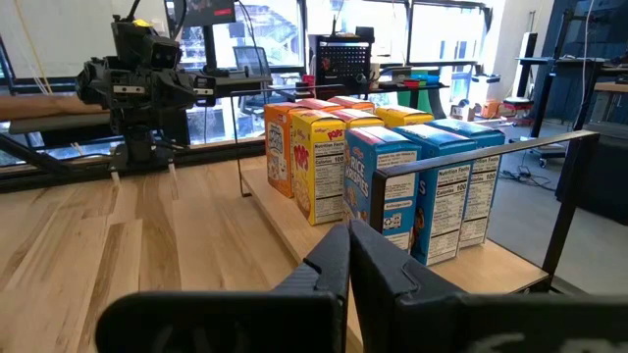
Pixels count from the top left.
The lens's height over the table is 0.244 meters.
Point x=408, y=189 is 0.138 meters above the table.
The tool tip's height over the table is 0.187 meters.
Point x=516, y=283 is 0.056 meters above the table.
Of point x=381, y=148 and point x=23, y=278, point x=381, y=148 is higher.
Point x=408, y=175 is 0.151 meters above the table.
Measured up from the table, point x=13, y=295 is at 0.000 meters.
